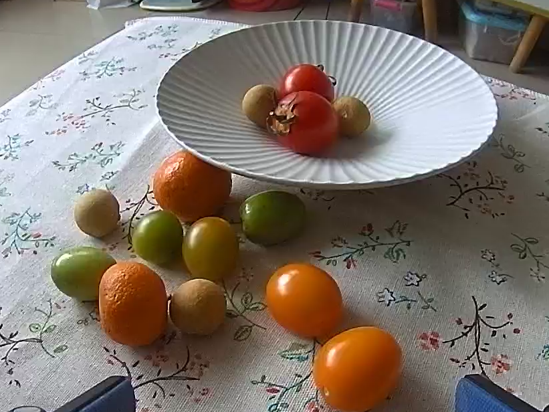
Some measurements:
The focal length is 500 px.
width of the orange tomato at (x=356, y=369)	3.4 cm
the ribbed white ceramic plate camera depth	30.3 cm
